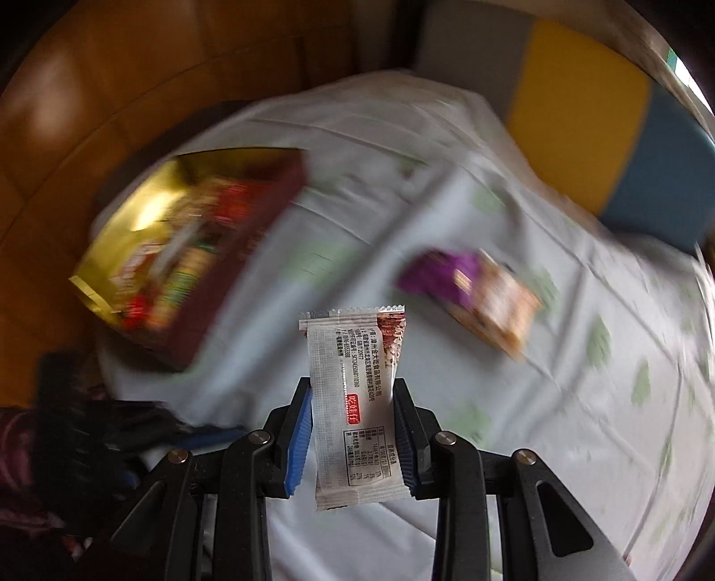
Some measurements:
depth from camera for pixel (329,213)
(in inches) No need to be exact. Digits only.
11
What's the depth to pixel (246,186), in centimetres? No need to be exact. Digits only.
29
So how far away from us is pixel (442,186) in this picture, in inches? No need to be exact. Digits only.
11
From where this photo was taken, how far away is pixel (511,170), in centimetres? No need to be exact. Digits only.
53
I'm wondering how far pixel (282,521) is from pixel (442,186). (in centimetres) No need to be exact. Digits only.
35
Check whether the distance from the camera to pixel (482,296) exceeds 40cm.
No.
